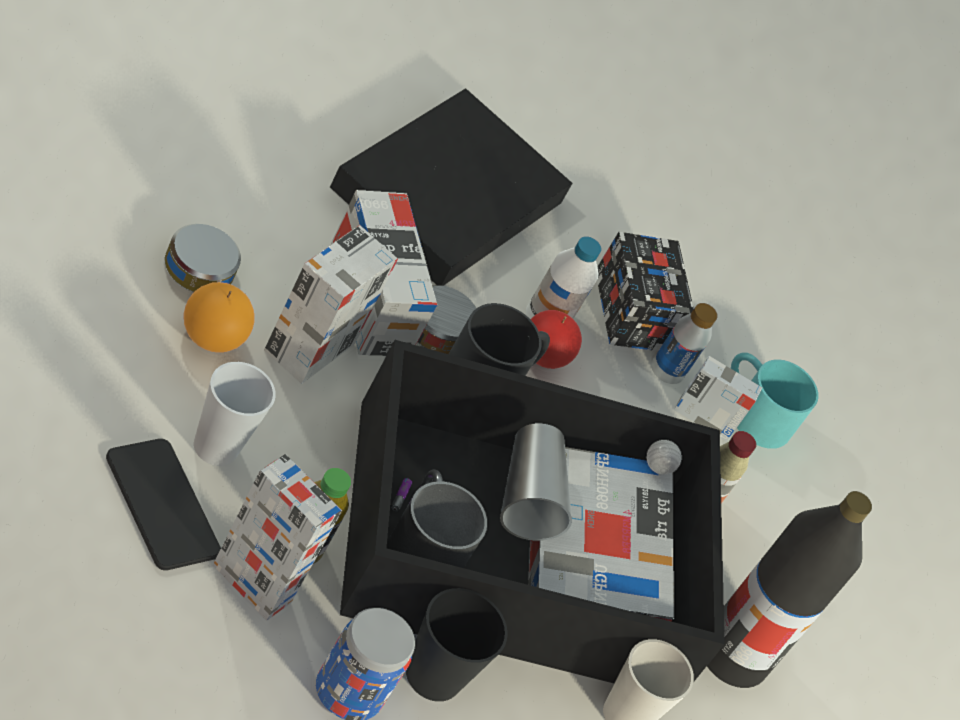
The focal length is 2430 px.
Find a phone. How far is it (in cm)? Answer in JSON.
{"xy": [163, 504], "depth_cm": 262.4}
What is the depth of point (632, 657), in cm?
263.0
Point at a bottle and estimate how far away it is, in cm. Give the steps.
Position in the image: (567, 280)
Edges: (552, 309), (593, 239)
Apparent size = √((593 − 552)² + (309 − 239)²) = 81 px
True size ≈ 10.4 cm
Distance = focal length × true size / apparent size = 2430 × 10.4 / 81 = 312.0 cm
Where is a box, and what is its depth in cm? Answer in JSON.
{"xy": [407, 277], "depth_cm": 283.0}
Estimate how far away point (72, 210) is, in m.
2.847
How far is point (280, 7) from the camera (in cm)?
319.2
